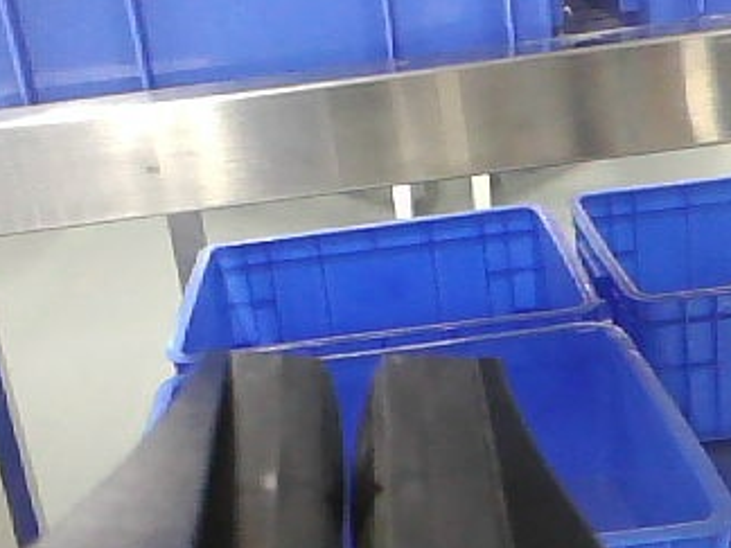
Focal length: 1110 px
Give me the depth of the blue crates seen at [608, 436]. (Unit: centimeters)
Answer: 107.1
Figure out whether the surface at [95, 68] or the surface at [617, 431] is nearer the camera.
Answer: surface at [95, 68]
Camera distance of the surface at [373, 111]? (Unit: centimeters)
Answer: 55.2
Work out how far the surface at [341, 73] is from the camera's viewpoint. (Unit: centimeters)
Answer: 57.0
